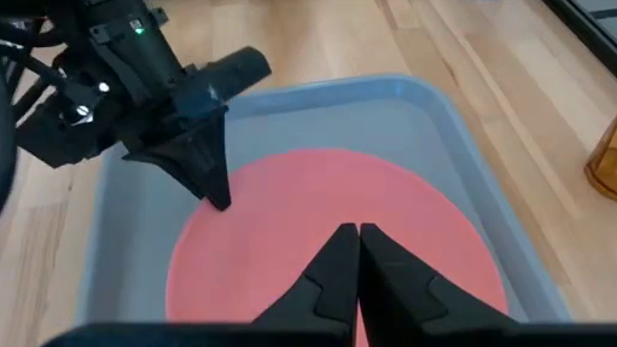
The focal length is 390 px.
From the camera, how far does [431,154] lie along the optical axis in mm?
388

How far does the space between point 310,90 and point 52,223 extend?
280 mm

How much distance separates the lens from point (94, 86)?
0.763ft

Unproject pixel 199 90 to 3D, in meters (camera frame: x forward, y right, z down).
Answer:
(0.219, -0.060, -0.046)

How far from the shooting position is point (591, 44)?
1.576 ft

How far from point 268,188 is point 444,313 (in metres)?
0.296

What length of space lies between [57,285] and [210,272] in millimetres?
131

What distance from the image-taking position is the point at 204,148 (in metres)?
0.285

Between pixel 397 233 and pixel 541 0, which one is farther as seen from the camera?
pixel 541 0

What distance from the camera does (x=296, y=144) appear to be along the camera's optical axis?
403 millimetres

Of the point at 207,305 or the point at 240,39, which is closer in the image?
the point at 207,305

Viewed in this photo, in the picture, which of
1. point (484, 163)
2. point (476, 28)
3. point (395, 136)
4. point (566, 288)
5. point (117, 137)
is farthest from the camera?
point (476, 28)

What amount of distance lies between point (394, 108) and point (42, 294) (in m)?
0.369

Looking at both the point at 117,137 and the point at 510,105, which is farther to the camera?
the point at 510,105

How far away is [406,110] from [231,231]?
23.2 cm

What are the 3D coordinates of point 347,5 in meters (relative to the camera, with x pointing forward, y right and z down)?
(0.559, 0.056, -0.240)

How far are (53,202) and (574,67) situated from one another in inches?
23.38

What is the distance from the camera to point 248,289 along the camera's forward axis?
30.0 centimetres

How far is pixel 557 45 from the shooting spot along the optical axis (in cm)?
49.0

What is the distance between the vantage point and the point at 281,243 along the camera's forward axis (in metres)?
0.323

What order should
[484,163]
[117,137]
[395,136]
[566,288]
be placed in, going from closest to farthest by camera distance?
[117,137] < [566,288] < [484,163] < [395,136]

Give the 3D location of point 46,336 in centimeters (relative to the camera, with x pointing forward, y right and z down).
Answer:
(29.9, -19.7, 12.3)

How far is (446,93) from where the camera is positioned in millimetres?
443
